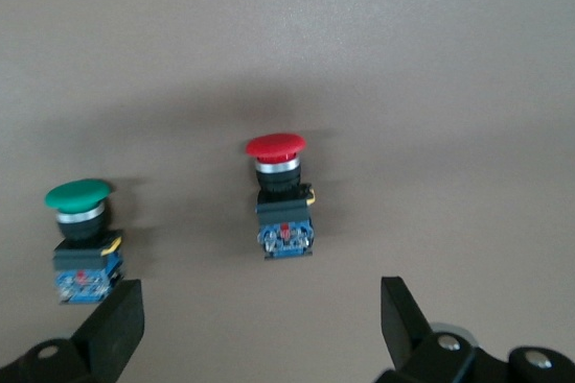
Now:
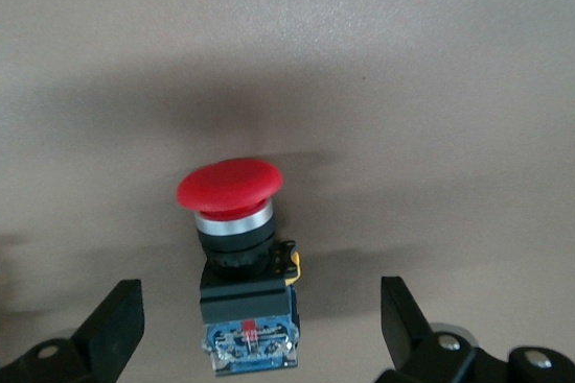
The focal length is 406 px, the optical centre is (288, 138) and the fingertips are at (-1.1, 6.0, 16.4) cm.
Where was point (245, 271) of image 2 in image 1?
[283, 195]
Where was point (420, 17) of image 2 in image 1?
[387, 51]
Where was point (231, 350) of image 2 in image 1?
[274, 243]
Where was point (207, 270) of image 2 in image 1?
[260, 194]
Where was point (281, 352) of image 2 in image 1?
[303, 245]
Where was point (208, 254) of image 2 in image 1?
[261, 184]
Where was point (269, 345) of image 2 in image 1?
[296, 240]
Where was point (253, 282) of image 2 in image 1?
[287, 201]
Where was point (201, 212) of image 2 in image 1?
[257, 158]
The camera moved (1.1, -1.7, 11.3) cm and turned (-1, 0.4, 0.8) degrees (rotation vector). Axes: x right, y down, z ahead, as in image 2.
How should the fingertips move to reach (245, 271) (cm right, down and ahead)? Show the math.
In image 1: (283, 195)
Lens distortion: small
Without the rotation = (283, 195) rotated by (1, -0.4, -0.8) degrees = (281, 188)
Shift in y = 188 - 271 = -83 px
Pixels from centre = 188 - 138 = 50 px
Depth = (focal length × move down - pixels from centre × move ahead) / shift = (406 × (-1.7) - 50 × 11.3) / (-83) = (-690.2 - 565) / (-83) = -1255.2 / (-83) = 15.1 cm
Right of the camera = (x - centre x) × depth / focal length = (245 - 288) × 15.1 / 406 = -1.6 cm
Down from the camera = (y - centre y) × depth / focal length = (271 - 138) × 15.1 / 406 = 4.9 cm
Offset = (right, down, depth) - fingertips = (-1.6, 4.9, 15.1) - (-1.1, 6.0, 16.4) = (-0.5, -1.1, -1.3) cm
If I closed now, would that point be between the fingertips? maybe
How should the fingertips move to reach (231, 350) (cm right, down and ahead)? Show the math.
In image 1: (274, 243)
Lens distortion: small
Without the rotation = (274, 243) rotated by (1, -0.4, -0.8) degrees = (273, 236)
Shift in y = 236 - 350 = -114 px
Pixels from centre = 236 - 138 = 98 px
Depth = (focal length × move down - pixels from centre × move ahead) / shift = (406 × (-1.7) - 98 × 11.3) / (-114) = (-690.2 - 1107.4) / (-114) = -1797.6 / (-114) = 15.8 cm
Right of the camera = (x - centre x) × depth / focal length = (231 - 288) × 15.8 / 406 = -2.2 cm
Down from the camera = (y - centre y) × depth / focal length = (350 - 138) × 15.8 / 406 = 8.3 cm
Offset = (right, down, depth) - fingertips = (-2.2, 8.3, 15.8) - (-1.1, 6.0, 16.4) = (-1.1, 2.3, -0.6) cm
If I closed now, would that point be between the fingertips? no
